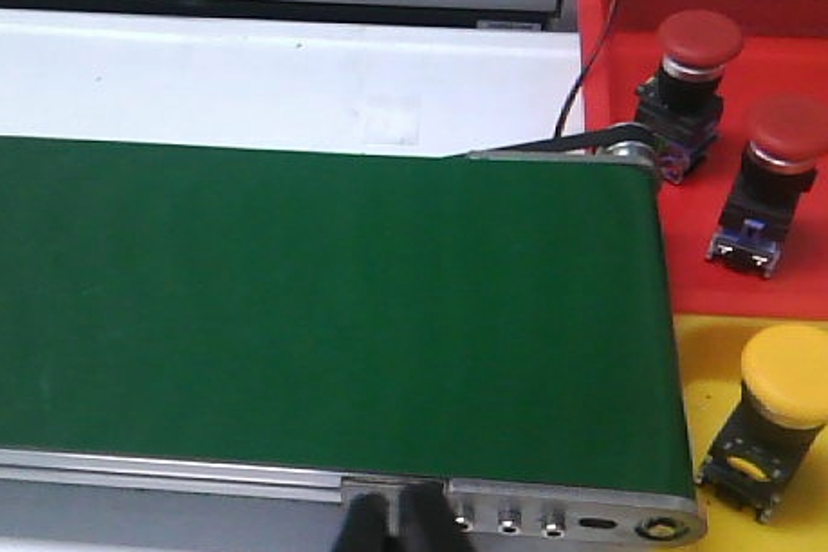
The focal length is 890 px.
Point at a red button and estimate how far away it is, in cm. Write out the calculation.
Position in the image: (702, 40)
Opposite edges: (659, 38), (742, 38)
Size in pixels = 742 − 659 = 83 px
Actual size ≈ 3.5 cm
Depth = focal length × actual size ÷ size in pixels = 890 × 3.5 ÷ 83 = 37.5 cm
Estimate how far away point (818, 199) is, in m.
0.44
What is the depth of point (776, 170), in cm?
36.5
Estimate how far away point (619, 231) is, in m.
0.34
